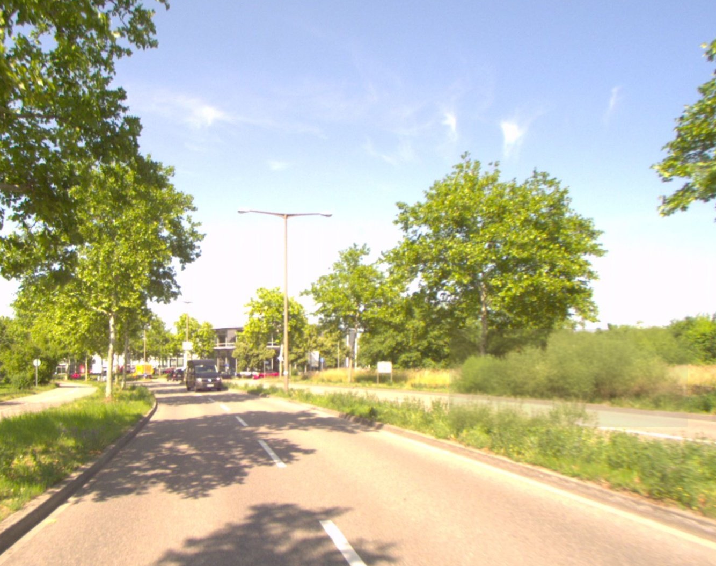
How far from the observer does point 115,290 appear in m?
18.5

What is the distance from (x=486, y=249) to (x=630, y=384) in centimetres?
1302

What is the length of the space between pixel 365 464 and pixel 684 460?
160 inches

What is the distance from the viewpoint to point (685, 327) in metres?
60.4

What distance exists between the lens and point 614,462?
673cm

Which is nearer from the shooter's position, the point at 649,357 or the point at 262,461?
the point at 262,461

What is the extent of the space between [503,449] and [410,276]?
1846cm

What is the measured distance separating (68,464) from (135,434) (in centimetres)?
447

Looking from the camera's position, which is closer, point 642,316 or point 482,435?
point 482,435

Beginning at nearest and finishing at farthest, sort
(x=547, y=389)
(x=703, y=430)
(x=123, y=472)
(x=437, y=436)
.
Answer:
(x=123, y=472), (x=437, y=436), (x=703, y=430), (x=547, y=389)

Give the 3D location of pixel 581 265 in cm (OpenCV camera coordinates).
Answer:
(963, -48, 2632)

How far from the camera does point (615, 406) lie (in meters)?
12.6

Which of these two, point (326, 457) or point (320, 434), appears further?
point (320, 434)

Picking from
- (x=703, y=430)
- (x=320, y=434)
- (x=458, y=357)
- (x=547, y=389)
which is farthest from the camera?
(x=458, y=357)

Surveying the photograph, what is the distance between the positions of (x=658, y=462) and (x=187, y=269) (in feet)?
70.9

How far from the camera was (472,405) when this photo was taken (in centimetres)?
2022

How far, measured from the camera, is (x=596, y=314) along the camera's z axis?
24558 millimetres

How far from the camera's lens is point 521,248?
79.4 feet

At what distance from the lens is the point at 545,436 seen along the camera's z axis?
29.0 feet

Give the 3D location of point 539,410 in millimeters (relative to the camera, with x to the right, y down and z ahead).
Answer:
(4847, 3647, 15075)

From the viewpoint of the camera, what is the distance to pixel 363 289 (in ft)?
136

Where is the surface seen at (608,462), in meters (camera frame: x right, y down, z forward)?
(3.15, 2.38, 7.11)

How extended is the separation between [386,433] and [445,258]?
15875 millimetres
